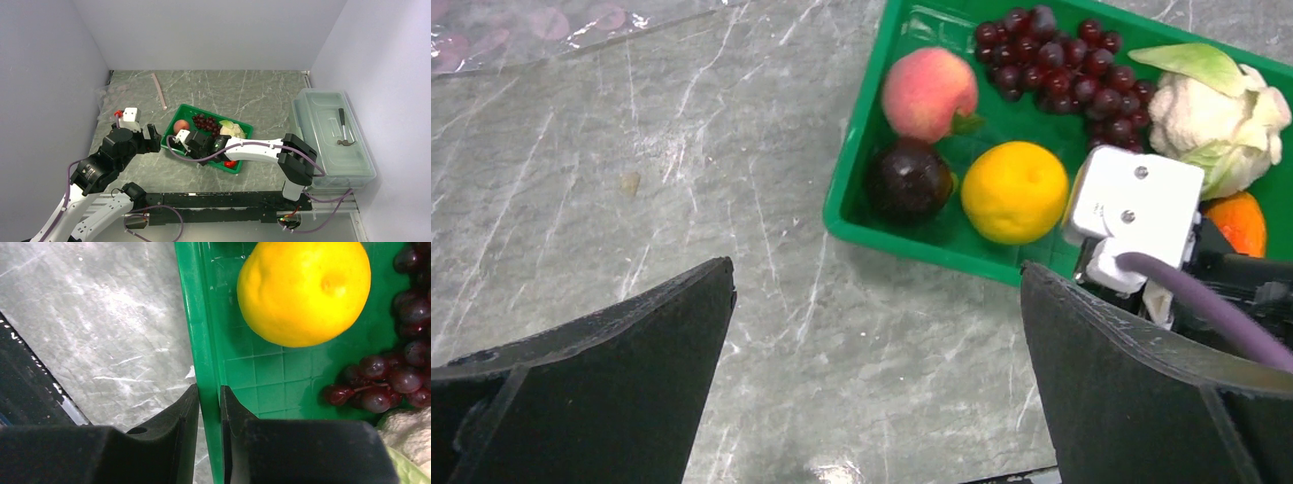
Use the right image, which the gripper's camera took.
- Width of the dark round fruit seen at (909, 178) please. Round it.
- 6 cm.
- Please work out how wide the pink-red fruit seen at (928, 92) is. Round it.
- 7 cm.
- The pink-red fruit seen at (928, 92) — depth? Round it.
- 34 cm.
